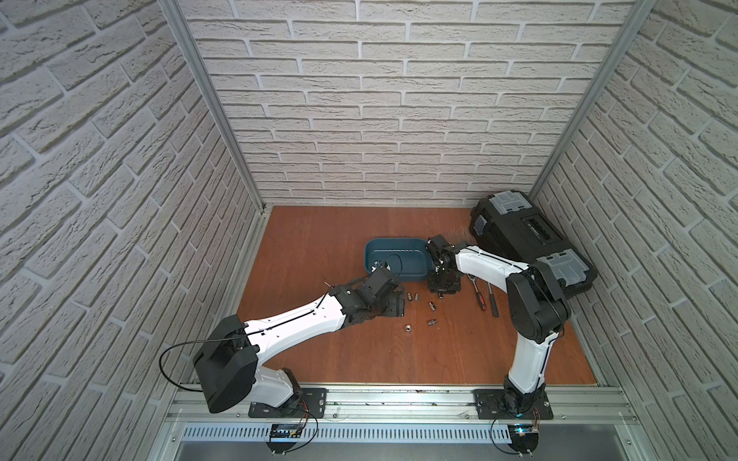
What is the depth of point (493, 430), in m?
0.721
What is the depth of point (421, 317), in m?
0.923
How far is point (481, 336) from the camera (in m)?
0.877
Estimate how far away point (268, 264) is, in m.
1.049
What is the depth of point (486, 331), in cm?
88.6
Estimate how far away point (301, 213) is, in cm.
121.5
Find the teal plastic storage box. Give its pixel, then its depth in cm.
(413, 257), 107.8 cm
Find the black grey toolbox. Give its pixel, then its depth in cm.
(506, 225), 94.8 cm
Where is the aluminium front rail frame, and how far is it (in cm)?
(464, 427), 72.4 cm
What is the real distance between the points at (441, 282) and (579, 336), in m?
0.530
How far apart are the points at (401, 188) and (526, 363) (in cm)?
80.1
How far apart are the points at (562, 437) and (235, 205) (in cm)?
126.1
